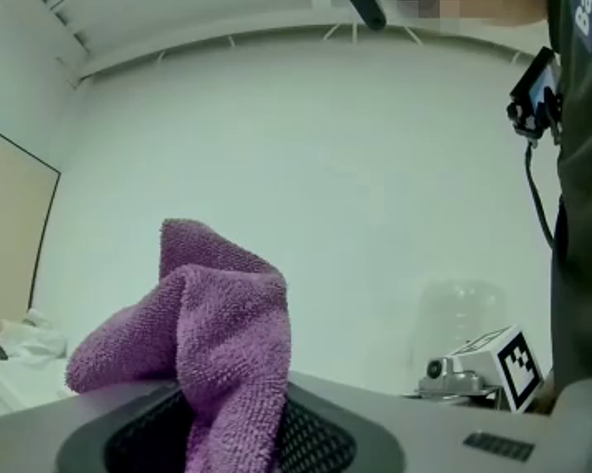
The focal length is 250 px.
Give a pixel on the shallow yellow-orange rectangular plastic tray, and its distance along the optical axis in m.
no shallow yellow-orange rectangular plastic tray in view
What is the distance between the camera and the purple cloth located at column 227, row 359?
0.070m
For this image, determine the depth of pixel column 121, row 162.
1.139m
